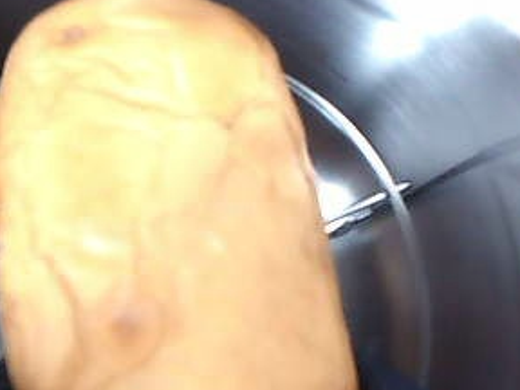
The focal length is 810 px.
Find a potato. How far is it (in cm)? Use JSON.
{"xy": [179, 358], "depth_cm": 9.7}
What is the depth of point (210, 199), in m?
0.105
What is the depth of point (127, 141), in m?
0.106
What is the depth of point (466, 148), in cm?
14.3
